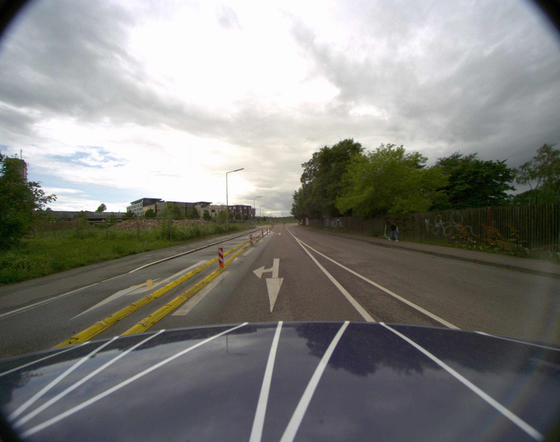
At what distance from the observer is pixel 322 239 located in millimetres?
18324

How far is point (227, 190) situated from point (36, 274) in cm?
2160

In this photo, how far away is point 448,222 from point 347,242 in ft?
21.6

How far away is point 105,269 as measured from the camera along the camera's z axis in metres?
7.42

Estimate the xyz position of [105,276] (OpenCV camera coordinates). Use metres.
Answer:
(-5.78, 1.76, 6.47)

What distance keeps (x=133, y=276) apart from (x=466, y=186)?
208ft

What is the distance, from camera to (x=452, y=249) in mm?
10539

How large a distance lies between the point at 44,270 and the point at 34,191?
8694 millimetres

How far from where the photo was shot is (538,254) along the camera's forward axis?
24.7ft

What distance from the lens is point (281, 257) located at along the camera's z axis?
9153 mm

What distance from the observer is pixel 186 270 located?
23.8ft

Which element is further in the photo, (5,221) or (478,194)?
(478,194)

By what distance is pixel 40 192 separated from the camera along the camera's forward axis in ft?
36.5

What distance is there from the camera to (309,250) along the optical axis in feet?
37.4

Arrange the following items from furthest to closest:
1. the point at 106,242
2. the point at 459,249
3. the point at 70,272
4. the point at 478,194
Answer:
the point at 478,194
the point at 106,242
the point at 459,249
the point at 70,272

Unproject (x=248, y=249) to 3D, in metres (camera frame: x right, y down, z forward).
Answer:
(-2.05, 1.64, 12.37)

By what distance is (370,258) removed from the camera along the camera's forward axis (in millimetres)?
9041

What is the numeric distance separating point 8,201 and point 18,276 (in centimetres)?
892

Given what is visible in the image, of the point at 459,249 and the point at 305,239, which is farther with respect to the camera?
the point at 305,239

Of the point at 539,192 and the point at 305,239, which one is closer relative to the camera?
the point at 305,239

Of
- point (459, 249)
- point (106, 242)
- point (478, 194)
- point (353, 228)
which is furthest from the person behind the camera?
point (478, 194)

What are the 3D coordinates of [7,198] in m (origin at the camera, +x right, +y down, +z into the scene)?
(-14.37, -1.28, 10.34)

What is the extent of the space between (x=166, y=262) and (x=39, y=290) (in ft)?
11.6
